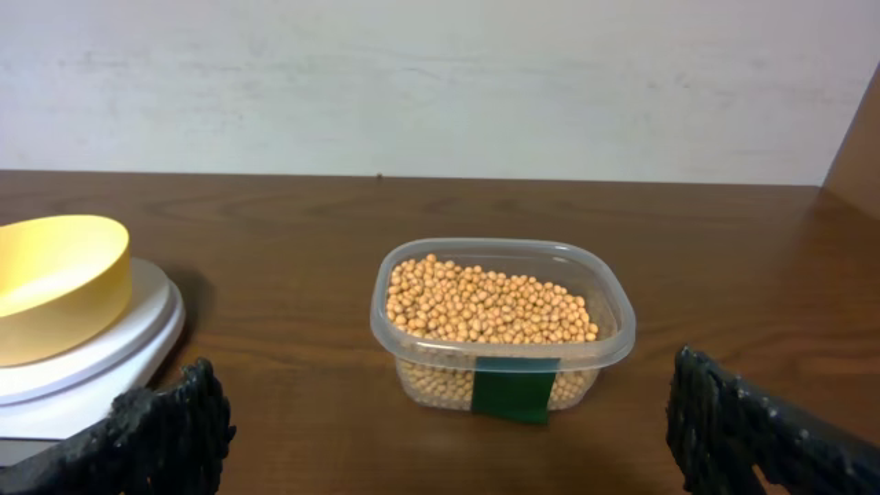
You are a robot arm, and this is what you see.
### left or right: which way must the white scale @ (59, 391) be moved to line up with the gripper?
Right

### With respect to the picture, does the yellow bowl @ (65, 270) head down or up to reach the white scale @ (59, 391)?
Down

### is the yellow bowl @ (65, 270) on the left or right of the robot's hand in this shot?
Left

